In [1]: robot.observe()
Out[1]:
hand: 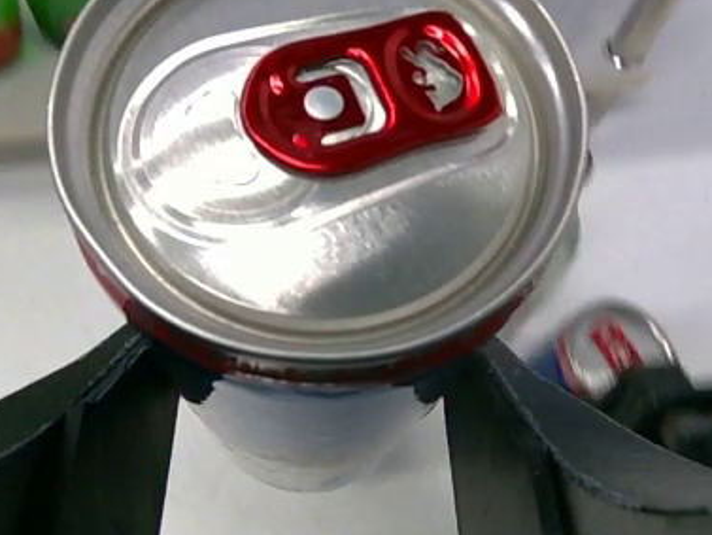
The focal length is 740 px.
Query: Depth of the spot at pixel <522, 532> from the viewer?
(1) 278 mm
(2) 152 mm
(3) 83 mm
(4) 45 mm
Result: 3
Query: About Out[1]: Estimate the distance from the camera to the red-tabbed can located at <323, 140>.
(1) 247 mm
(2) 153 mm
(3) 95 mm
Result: 3
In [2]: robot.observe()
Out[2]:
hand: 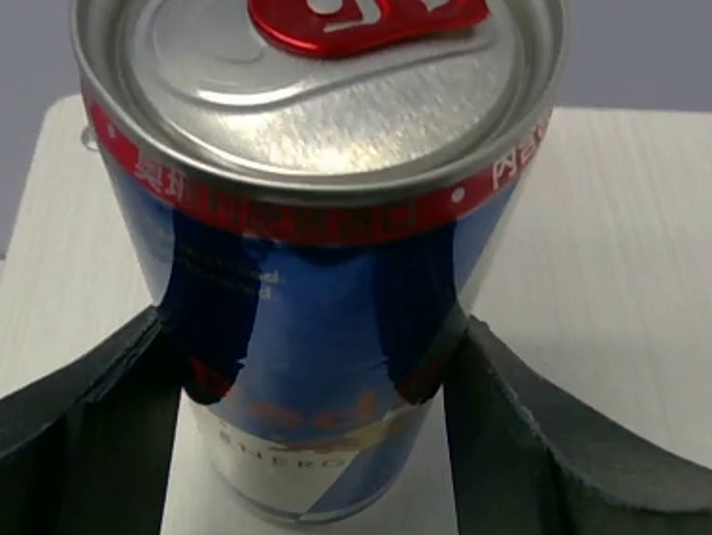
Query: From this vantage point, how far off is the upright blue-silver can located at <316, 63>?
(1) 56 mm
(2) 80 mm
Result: 2
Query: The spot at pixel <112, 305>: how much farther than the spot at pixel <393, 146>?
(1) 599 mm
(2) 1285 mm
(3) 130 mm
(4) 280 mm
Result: 3
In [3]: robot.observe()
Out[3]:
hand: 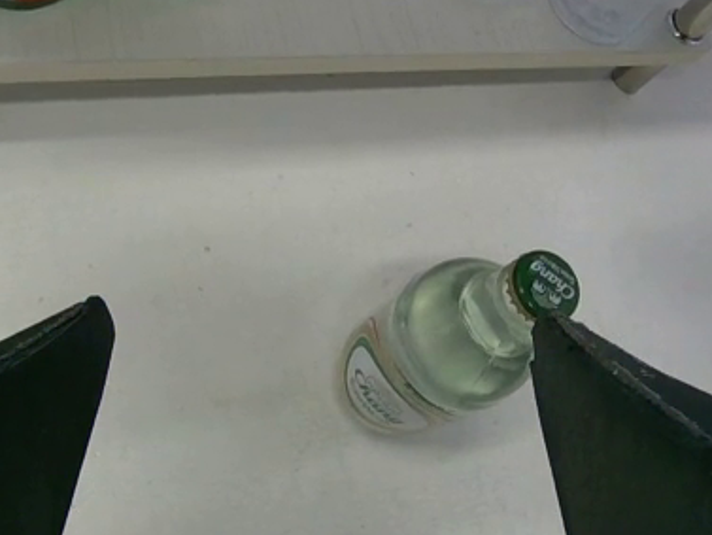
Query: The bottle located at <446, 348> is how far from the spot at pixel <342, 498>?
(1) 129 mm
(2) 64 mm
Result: 1
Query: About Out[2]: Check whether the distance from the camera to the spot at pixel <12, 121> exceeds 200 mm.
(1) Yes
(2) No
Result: 1
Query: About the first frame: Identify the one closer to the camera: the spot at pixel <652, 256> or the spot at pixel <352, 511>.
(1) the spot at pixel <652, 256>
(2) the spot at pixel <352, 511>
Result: 2
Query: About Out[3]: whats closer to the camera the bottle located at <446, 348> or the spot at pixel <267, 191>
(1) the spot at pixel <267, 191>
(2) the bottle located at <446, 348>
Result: 2
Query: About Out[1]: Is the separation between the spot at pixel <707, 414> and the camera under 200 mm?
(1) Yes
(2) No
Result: 2
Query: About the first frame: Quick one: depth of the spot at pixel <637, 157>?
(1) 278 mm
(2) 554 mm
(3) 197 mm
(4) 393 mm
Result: 2
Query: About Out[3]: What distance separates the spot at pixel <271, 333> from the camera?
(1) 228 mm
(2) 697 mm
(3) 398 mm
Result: 3
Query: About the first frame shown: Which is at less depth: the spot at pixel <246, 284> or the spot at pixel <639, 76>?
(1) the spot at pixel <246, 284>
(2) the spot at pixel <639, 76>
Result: 1
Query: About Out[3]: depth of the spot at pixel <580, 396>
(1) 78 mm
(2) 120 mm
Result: 2
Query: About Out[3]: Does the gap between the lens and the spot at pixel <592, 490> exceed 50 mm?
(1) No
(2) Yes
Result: 2
